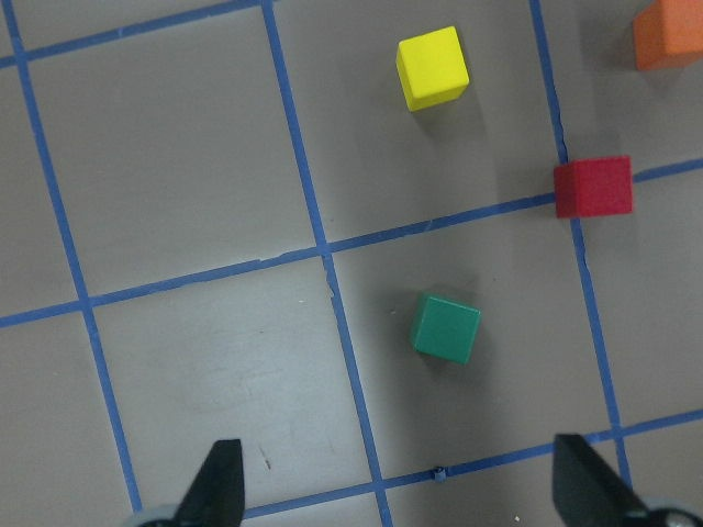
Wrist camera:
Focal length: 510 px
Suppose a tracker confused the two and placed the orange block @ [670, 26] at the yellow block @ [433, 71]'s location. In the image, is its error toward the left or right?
Left.
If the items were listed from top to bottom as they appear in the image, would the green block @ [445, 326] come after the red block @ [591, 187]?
Yes.
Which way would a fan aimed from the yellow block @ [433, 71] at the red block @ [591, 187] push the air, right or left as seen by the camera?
Right.
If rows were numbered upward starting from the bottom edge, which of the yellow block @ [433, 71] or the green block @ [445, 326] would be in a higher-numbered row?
The yellow block.
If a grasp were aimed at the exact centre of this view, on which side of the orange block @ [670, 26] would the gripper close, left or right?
Left.
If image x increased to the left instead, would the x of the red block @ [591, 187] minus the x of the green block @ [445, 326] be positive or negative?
Negative.
